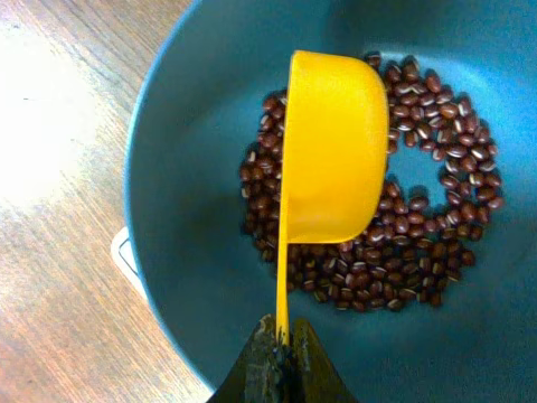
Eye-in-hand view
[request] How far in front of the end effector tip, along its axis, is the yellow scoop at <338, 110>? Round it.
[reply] approximately 0.04 m
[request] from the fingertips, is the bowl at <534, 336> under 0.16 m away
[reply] yes
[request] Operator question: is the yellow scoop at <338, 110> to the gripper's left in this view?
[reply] no
